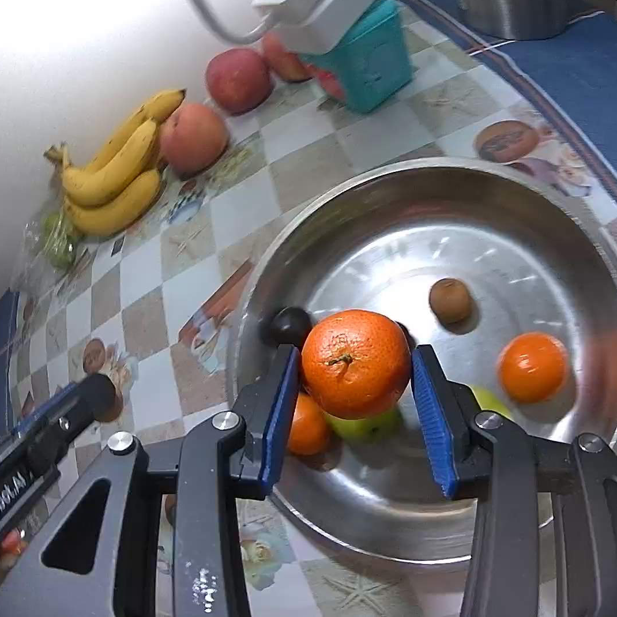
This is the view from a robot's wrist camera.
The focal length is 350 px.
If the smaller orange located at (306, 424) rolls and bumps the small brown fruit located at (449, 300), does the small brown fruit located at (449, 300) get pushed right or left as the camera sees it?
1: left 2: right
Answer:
2: right
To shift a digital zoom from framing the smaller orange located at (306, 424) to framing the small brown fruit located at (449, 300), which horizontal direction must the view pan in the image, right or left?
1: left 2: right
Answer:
2: right
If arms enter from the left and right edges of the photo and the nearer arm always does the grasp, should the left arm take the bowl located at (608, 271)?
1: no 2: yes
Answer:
1: no
